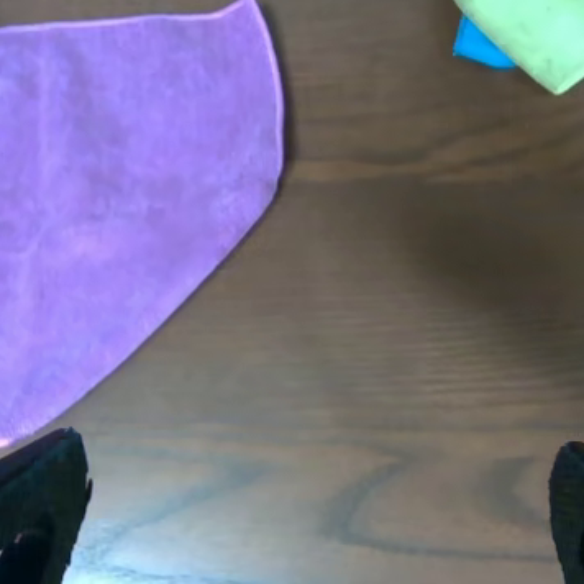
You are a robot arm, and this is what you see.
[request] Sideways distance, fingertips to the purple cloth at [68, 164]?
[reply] 17.1 centimetres to the left
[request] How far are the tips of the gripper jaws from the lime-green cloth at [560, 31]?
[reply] 37.0 centimetres
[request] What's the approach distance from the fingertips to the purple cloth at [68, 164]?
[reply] 28.8 centimetres
